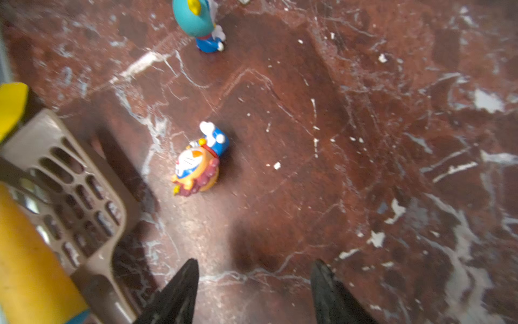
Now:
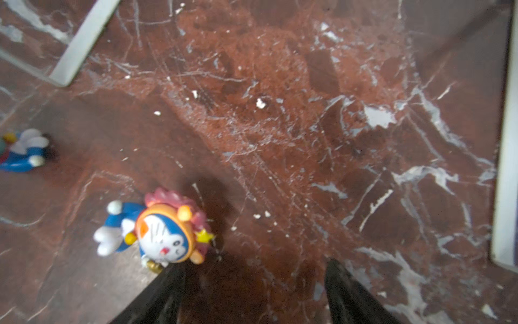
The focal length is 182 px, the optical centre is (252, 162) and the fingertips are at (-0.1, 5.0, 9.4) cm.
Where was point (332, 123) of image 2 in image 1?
[440, 92]
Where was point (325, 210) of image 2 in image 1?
[409, 155]
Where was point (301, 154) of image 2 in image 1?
[404, 108]
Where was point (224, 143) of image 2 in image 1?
[344, 79]
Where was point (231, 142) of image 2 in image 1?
[350, 79]
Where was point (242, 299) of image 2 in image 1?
[323, 188]
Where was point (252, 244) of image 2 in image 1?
[342, 156]
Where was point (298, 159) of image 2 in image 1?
[400, 110]
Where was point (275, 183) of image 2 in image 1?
[374, 121]
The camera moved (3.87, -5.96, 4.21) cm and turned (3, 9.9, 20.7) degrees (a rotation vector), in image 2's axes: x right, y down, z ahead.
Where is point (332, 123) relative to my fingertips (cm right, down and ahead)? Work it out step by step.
Same point in image 1: (440, 92)
Lens distortion: small
Without the rotation = (440, 92) rotated by (-3, -9.9, -20.7) degrees = (354, 63)
Shift in y = 63 - 123 = -60 px
Pixels from centre = 63 - 162 = -99 px
Depth = (focal length * move down - pixels from centre * move ahead) / shift = (182 * (-5.96) - (-99) * 4.21) / (-60) = (-1084.72 - (-416.79)) / (-60) = -667.93 / (-60) = 11.1 cm
Right of the camera = (x - centre x) * depth / focal length = (332 - 252) * 11.1 / 182 = 4.9 cm
Down from the camera = (y - centre y) * depth / focal length = (123 - 162) * 11.1 / 182 = -2.4 cm
From the fingertips = (right, down, depth) - fingertips = (4.9, -2.4, 11.1) - (-0.1, 5.0, 9.4) = (5.0, -7.4, 1.7) cm
Between the fingers? no
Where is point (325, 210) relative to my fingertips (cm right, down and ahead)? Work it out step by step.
Same point in image 1: (409, 155)
Lens distortion: small
Without the rotation = (409, 155) rotated by (-3, -9.9, -20.7) degrees = (351, 121)
Shift in y = 121 - 210 = -89 px
Pixels from centre = 121 - 162 = -41 px
Depth = (focal length * move down - pixels from centre * move ahead) / shift = (182 * (-5.96) - (-41) * 4.21) / (-89) = (-1084.72 - (-172.61)) / (-89) = -912.11 / (-89) = 10.2 cm
Right of the camera: about 4.1 cm
Down from the camera: about 2.5 cm
From the fingertips = (right, down, depth) - fingertips = (4.1, 2.5, 10.2) - (-0.1, 5.0, 9.4) = (4.2, -2.5, 0.8) cm
Between the fingers? no
